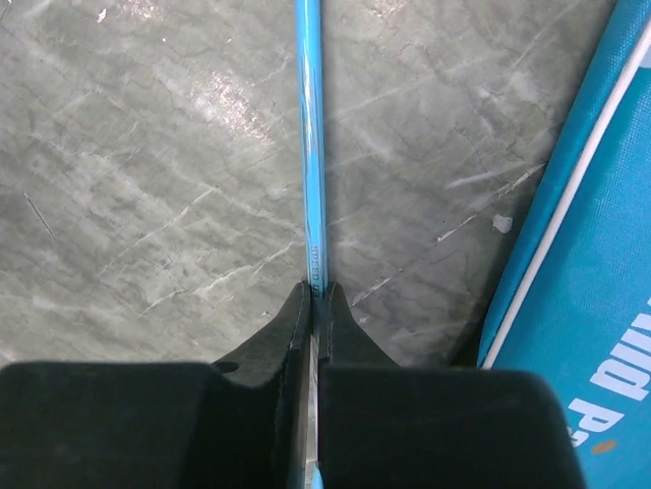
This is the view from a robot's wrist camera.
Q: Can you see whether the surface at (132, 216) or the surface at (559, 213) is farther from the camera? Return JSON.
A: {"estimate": "surface at (132, 216)"}
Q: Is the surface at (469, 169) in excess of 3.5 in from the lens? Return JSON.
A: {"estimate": true}
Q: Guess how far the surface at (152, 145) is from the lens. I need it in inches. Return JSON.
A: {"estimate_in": 5.3}
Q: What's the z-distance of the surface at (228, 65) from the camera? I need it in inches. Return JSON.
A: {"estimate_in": 4.9}
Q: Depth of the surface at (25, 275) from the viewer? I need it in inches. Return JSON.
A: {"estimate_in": 6.4}
